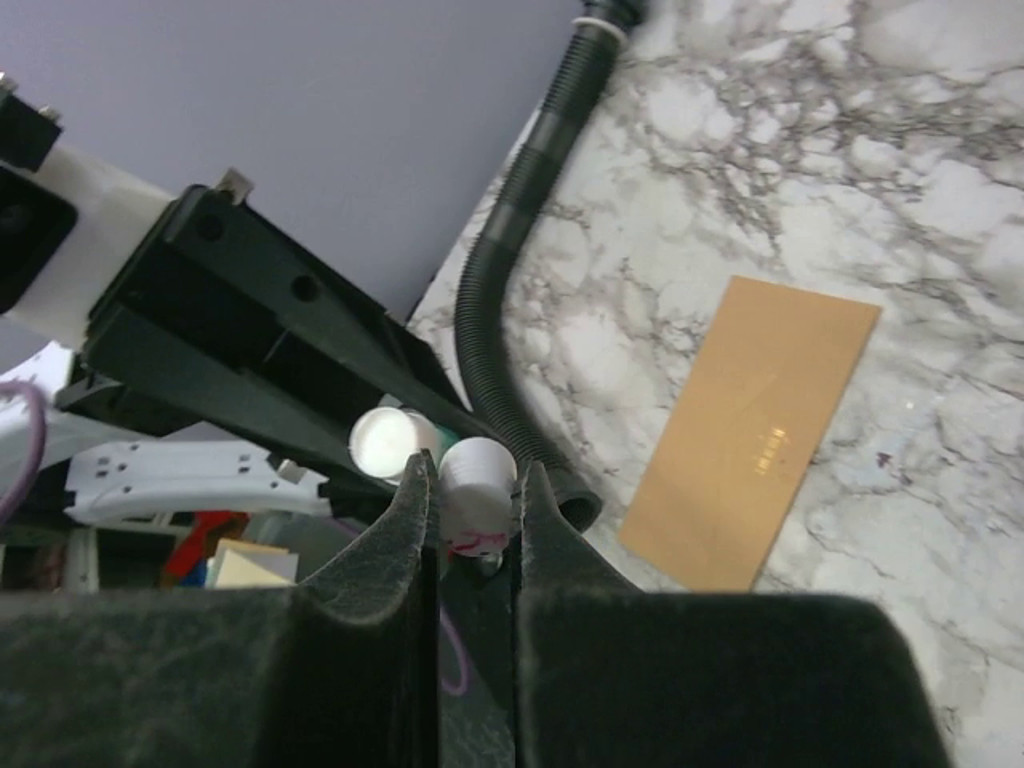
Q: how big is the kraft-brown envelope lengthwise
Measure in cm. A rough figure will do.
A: I make the kraft-brown envelope about 22 cm.
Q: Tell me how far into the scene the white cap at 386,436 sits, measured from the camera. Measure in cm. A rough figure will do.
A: 18 cm.
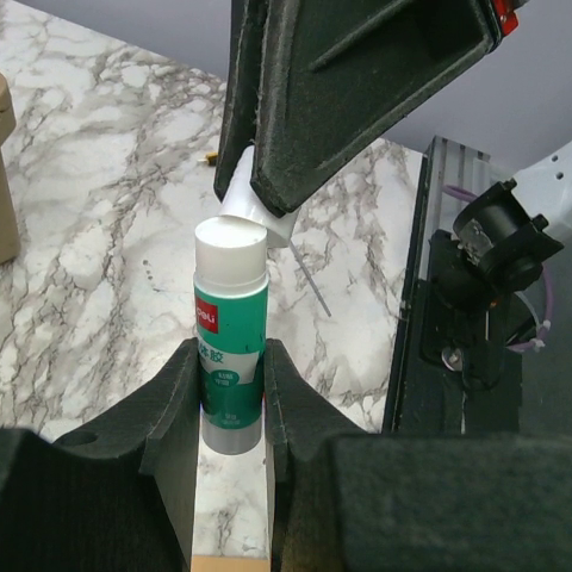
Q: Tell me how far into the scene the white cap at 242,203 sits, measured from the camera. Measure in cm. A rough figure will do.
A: 12 cm.
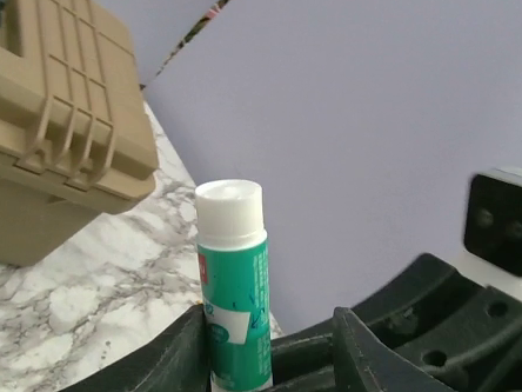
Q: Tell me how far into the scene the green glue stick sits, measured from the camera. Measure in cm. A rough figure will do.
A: 12 cm.
